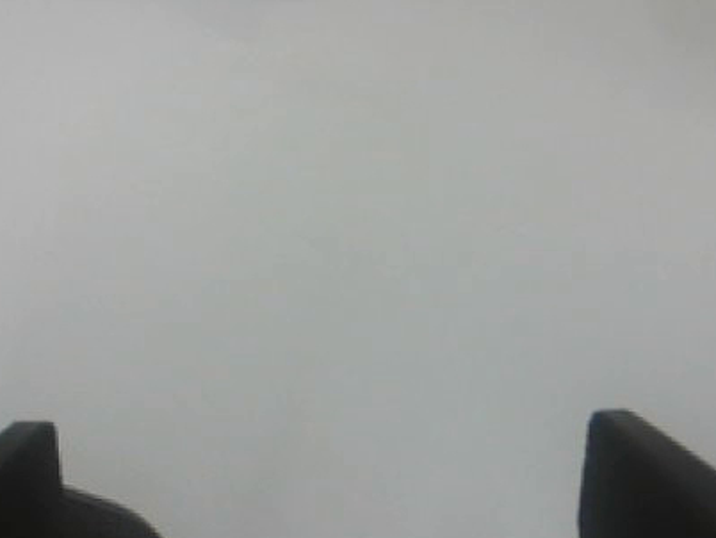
Comparing how far the spot at (57, 342) and the spot at (579, 98) are from the camera, the farther is the spot at (579, 98).
The camera depth at the spot at (4, 255) is 0.37 m.
The straight-line distance between the spot at (73, 268) and the spot at (579, 98) is 0.24 m.
The range from the camera to the spot at (626, 264) is 0.37 m.
